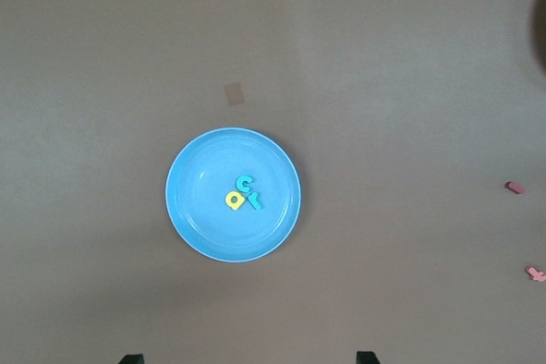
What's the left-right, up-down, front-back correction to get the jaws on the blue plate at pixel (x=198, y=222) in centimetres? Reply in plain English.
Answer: About 10.7 cm left, 3.2 cm up and 38.8 cm forward.
